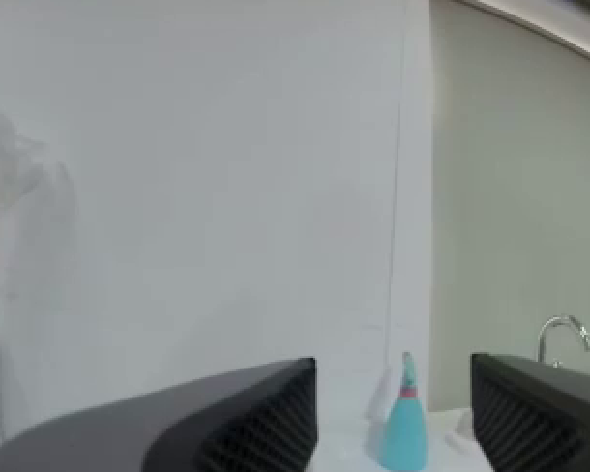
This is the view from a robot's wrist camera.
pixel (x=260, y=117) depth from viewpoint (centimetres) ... 72.2
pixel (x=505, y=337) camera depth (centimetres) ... 69.0
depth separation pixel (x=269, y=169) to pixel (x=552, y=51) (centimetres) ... 27.9
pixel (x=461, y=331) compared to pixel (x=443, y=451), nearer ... pixel (x=443, y=451)
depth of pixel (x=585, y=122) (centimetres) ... 85.7
